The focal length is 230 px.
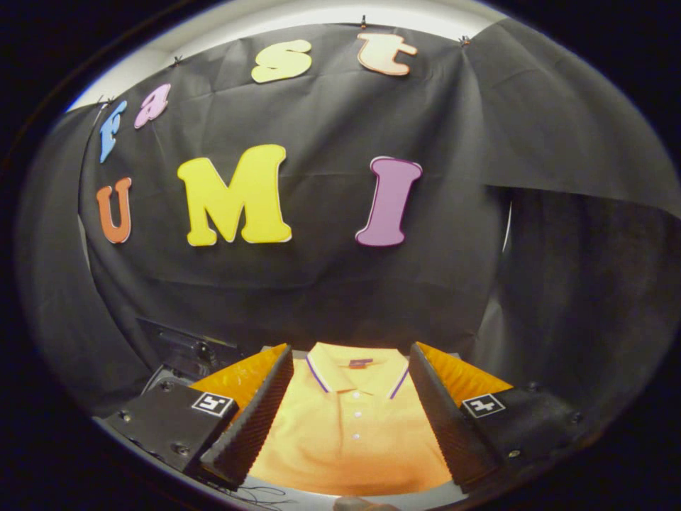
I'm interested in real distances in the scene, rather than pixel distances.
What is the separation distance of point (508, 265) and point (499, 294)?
0.112 m

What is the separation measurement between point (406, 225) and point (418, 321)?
37.2cm

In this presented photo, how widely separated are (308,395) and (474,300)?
1.931 feet

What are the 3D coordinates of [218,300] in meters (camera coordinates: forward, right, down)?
(0.732, -0.446, 0.185)

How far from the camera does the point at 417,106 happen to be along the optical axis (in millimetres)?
494

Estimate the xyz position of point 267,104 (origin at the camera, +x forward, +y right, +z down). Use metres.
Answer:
(0.503, -0.229, -0.511)

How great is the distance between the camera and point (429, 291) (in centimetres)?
67.0

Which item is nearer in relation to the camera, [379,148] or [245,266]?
[379,148]

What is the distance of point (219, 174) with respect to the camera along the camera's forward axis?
1.893 ft

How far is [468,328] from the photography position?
24.92 inches

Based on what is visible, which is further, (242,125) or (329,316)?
(329,316)

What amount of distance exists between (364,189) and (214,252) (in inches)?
20.60

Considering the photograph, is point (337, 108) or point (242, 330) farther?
point (242, 330)

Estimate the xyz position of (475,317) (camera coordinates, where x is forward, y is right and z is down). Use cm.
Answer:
(61.9, 43.3, 23.1)

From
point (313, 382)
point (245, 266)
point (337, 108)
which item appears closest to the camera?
point (313, 382)

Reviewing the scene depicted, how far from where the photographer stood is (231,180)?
0.584 metres

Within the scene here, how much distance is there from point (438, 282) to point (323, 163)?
0.519 metres

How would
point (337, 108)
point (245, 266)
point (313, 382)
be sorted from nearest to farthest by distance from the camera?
1. point (313, 382)
2. point (337, 108)
3. point (245, 266)

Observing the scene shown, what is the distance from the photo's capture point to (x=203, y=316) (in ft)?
2.502

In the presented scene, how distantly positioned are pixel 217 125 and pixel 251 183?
0.280m

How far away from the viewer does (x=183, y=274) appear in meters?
0.703

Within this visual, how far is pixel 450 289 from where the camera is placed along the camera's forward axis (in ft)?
2.092

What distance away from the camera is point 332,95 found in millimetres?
490
